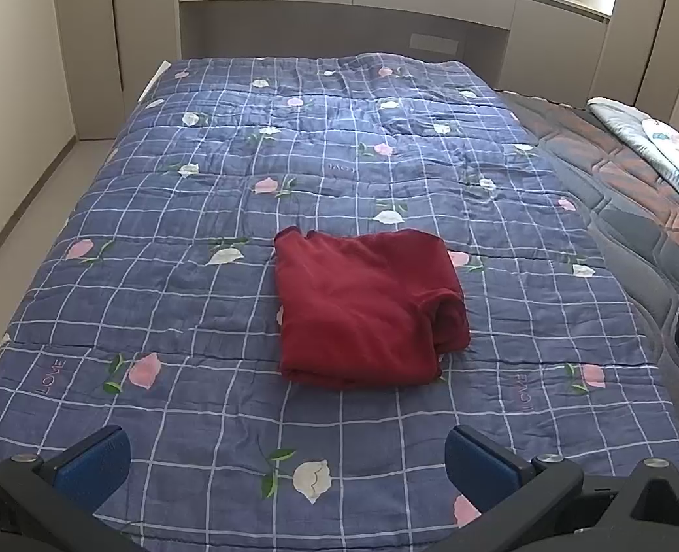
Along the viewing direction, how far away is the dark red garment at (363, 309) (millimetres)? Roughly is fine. 606
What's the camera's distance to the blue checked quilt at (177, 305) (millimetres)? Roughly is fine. 636
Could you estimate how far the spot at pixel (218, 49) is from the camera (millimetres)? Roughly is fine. 2173
